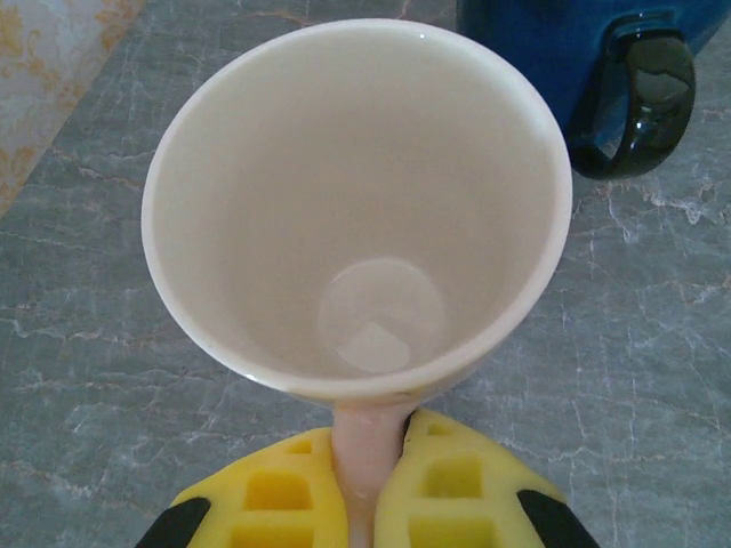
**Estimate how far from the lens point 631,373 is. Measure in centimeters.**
16.1 centimeters

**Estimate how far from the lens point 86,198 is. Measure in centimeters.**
22.5 centimeters

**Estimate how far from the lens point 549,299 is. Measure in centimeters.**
17.4 centimeters

